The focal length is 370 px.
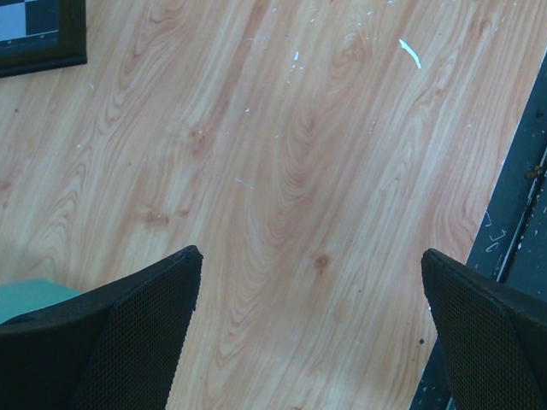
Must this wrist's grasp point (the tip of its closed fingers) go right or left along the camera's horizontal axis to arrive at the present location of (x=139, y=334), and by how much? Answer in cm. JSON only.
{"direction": "left", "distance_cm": 5.0}

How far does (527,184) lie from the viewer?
0.294 meters

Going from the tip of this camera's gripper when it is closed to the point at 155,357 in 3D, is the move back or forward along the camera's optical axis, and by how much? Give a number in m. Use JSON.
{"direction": "back", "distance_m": 0.036}

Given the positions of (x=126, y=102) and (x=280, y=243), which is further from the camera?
(x=126, y=102)

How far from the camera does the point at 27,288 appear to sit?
368 mm

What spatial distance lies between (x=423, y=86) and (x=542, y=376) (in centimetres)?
30.4

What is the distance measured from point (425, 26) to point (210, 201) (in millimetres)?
258

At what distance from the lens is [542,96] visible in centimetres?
29.7

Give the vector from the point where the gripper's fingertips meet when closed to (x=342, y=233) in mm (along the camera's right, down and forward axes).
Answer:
(47, 6, 179)

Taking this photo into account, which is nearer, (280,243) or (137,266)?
(280,243)

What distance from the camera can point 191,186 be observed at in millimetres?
368

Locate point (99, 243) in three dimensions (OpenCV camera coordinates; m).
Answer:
(-0.172, 0.038, 0.386)

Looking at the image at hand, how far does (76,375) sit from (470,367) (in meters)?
0.098

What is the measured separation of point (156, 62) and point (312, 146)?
186 millimetres

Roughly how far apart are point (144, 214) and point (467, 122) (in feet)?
1.038

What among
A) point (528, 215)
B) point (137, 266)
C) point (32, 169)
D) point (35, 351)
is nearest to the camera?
point (35, 351)

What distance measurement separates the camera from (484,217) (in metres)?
0.301

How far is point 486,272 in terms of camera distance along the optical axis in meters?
0.296

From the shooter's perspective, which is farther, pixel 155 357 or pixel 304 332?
pixel 304 332

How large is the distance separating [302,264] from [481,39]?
259mm

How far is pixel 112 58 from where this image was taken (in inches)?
15.94

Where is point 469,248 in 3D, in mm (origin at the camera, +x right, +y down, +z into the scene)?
(168, 37, 299)

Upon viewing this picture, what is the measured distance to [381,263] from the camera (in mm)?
316

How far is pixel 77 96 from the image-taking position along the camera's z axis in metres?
0.410

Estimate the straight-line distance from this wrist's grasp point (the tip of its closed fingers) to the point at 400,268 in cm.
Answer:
19.3

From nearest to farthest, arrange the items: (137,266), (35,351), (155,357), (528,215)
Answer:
(35,351)
(155,357)
(528,215)
(137,266)

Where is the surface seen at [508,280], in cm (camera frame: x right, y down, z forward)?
(19.8, 6.4, 28.9)
